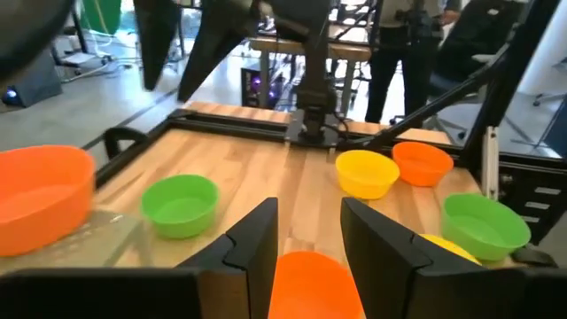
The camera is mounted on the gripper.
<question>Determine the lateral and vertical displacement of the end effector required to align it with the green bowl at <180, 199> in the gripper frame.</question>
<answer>left: 19.9 cm, down: 18.1 cm</answer>
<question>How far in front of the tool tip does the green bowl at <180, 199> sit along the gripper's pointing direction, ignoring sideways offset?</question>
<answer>about 35.9 cm</answer>
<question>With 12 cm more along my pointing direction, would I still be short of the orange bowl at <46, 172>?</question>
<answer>yes</answer>
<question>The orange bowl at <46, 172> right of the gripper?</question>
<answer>no</answer>
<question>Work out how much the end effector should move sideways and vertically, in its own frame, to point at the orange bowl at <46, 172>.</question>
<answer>left: 25.0 cm, down: 5.1 cm</answer>
